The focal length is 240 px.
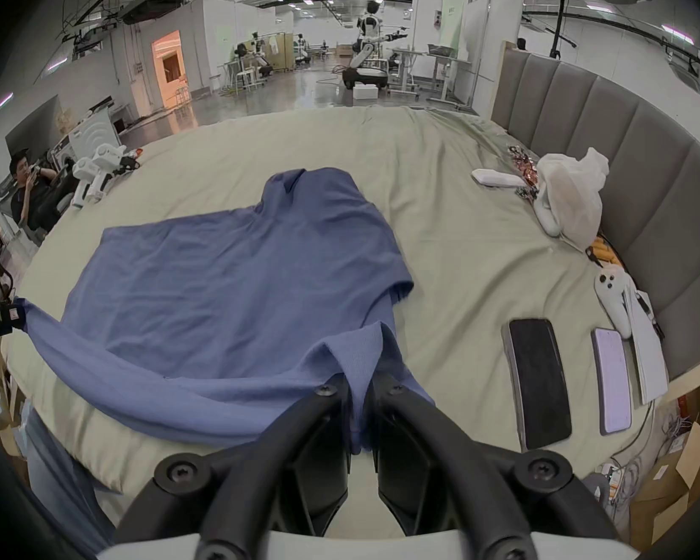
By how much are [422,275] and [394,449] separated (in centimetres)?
25.1

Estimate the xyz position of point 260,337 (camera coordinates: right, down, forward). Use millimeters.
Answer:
(-100, 64, 253)

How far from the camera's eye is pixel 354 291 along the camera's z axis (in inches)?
10.97

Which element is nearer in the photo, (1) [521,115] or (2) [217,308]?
(2) [217,308]

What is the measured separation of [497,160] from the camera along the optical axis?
501mm

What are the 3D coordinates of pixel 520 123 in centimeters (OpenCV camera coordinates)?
(58.2, -53.9, 57.3)

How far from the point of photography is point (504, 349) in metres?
0.237

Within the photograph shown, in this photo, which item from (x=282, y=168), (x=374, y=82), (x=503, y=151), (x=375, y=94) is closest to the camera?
(x=282, y=168)

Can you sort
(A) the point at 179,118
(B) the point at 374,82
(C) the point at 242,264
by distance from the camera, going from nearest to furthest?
1. (C) the point at 242,264
2. (B) the point at 374,82
3. (A) the point at 179,118

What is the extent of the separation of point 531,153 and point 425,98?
3148 millimetres

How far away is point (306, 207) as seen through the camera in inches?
14.35

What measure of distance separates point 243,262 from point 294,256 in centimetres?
7.4

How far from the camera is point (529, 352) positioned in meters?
0.225

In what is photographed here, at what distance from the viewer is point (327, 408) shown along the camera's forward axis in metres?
0.078

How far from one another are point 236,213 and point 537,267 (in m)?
0.504

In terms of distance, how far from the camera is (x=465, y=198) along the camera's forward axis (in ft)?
1.311

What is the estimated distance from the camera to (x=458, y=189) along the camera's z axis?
415 mm

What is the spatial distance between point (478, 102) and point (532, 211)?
2935 millimetres

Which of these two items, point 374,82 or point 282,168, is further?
point 374,82

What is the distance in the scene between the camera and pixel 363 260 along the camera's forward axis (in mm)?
298

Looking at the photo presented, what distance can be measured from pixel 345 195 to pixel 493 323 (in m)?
0.283

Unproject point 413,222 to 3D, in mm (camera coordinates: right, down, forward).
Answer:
(99, -89, 358)

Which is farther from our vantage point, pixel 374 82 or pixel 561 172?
pixel 374 82
